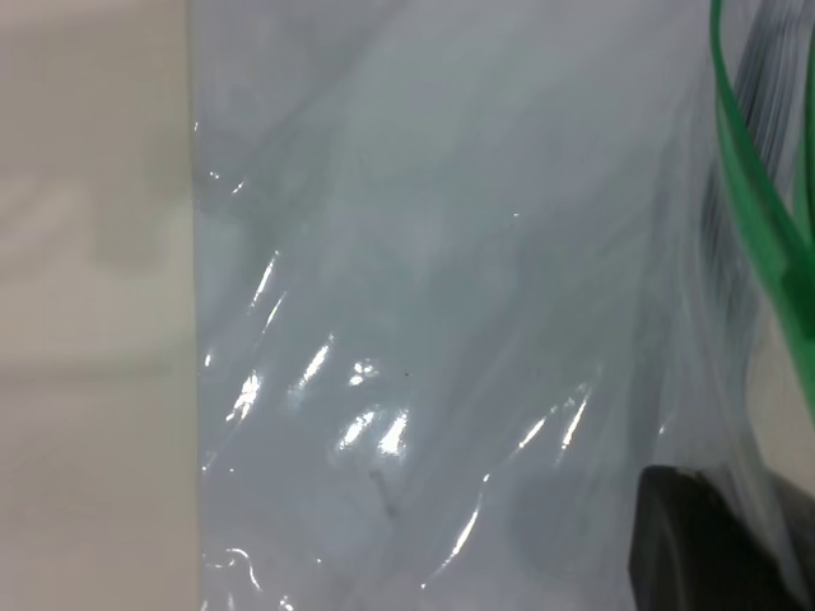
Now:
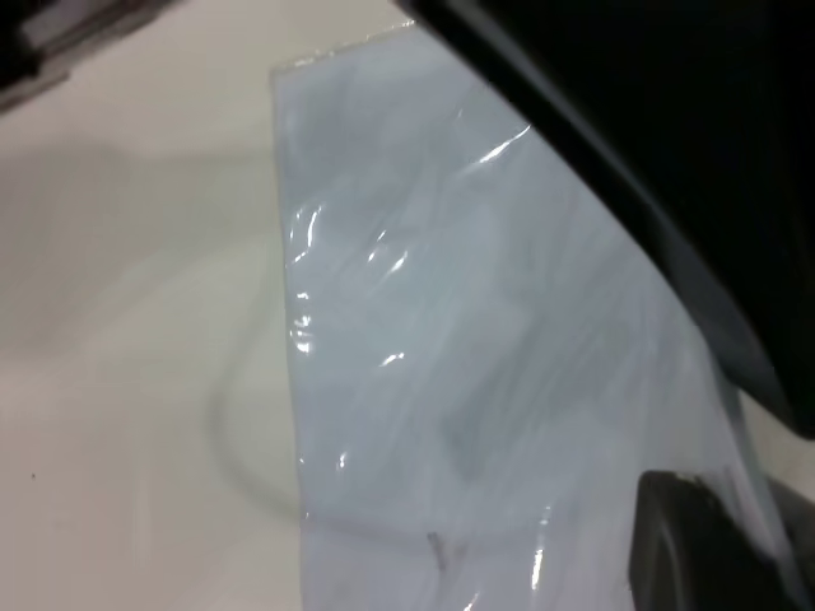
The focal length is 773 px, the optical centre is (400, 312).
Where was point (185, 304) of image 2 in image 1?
out of view
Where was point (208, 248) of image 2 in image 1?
out of view
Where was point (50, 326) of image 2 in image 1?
out of view
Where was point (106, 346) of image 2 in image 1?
out of view
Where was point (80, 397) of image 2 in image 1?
out of view
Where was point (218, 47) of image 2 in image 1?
out of view
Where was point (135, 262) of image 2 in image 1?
out of view
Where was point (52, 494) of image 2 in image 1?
out of view
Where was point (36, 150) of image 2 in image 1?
out of view
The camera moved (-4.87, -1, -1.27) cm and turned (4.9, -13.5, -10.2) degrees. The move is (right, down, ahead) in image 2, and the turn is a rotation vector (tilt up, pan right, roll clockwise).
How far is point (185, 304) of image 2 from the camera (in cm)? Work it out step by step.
In image 1: out of view, so can't triangulate
Depth by eye ≈ 33.5 cm
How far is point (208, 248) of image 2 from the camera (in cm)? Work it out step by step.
In image 1: out of view, so can't triangulate
Depth by eye ≈ 34.4 cm
